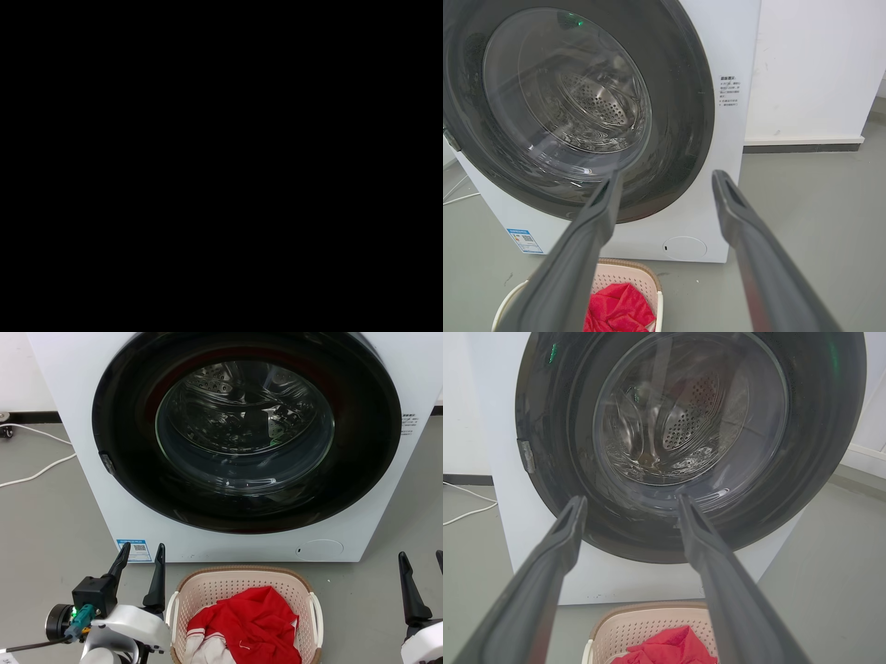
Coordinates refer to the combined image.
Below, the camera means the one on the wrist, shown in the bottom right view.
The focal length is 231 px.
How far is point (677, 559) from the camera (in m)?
0.47
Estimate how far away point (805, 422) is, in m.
0.35
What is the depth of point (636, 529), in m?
0.43
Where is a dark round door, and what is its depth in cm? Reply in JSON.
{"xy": [807, 443], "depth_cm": 36.7}
